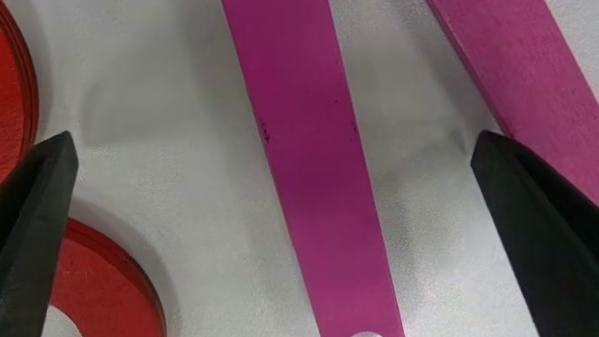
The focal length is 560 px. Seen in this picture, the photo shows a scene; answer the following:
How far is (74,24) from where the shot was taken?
116mm

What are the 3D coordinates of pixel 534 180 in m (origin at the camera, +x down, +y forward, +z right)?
(0.002, 0.104, 0.041)

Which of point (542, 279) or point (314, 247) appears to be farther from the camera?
point (314, 247)

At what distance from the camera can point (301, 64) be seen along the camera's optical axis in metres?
0.112

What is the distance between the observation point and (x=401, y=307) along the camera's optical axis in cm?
14.6

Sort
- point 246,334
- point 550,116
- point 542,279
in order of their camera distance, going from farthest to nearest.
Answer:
point 246,334
point 550,116
point 542,279

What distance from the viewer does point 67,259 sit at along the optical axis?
0.127m

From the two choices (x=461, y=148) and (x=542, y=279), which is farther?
(x=461, y=148)

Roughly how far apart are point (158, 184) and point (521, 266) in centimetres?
7.8

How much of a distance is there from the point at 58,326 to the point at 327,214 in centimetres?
7.9

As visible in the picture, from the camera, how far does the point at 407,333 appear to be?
14.9cm

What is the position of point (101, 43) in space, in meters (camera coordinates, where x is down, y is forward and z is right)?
(-0.027, 0.118, -0.043)

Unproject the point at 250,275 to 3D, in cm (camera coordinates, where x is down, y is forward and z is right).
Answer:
(2.7, 14.0, -1.3)

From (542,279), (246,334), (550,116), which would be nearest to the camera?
(542,279)

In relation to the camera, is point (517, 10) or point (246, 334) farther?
point (246, 334)

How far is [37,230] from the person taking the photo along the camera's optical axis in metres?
0.092

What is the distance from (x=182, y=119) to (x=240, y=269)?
0.041 metres

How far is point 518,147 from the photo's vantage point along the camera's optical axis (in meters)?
0.113

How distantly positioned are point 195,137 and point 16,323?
2.27 inches

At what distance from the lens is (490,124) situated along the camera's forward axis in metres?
0.130

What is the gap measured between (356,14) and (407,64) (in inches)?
0.62

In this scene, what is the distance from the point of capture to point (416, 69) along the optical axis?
0.124 meters

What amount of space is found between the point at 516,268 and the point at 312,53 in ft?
0.183
